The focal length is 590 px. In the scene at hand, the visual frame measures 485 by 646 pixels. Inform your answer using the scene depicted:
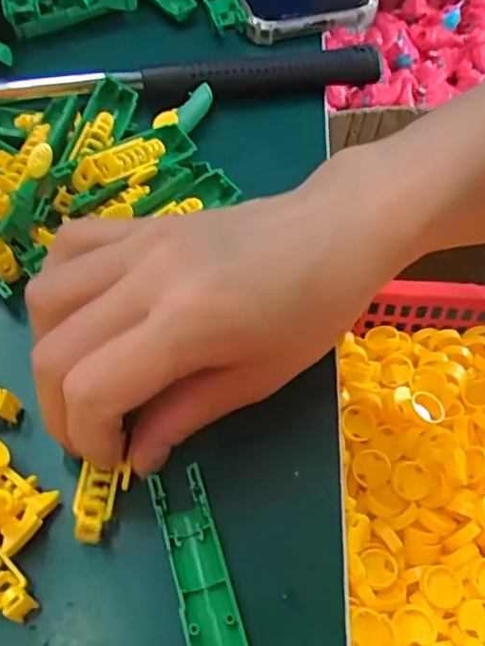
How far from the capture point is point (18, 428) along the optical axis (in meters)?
0.227

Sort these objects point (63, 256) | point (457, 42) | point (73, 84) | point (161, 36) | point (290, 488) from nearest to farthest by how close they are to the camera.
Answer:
1. point (63, 256)
2. point (290, 488)
3. point (73, 84)
4. point (161, 36)
5. point (457, 42)

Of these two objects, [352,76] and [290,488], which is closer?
[290,488]

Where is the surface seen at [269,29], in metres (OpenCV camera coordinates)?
(0.014, -0.163, 0.354)

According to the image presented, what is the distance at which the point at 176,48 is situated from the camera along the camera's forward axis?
0.352m

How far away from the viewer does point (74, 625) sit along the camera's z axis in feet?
0.613

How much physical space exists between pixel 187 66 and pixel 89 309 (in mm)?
189

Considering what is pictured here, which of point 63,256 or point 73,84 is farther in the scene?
point 73,84

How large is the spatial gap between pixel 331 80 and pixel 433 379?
17.1cm

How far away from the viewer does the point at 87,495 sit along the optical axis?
0.196 meters

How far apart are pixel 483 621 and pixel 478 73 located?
1.041 meters

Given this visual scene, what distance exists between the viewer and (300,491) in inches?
8.64

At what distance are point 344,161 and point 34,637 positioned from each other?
20.1cm

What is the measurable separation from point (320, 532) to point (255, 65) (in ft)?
0.780

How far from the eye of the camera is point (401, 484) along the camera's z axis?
30.5cm

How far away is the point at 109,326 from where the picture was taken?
17.8 cm

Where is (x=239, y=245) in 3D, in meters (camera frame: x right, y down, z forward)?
(-0.001, -0.024, 0.191)

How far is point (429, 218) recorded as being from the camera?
0.218 m

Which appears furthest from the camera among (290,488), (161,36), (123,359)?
(161,36)

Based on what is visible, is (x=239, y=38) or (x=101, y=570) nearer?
(x=101, y=570)

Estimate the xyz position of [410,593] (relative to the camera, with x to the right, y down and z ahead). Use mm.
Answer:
(83, 134, 287)

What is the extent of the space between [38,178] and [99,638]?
183 millimetres

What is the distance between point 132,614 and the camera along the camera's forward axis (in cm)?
18.9
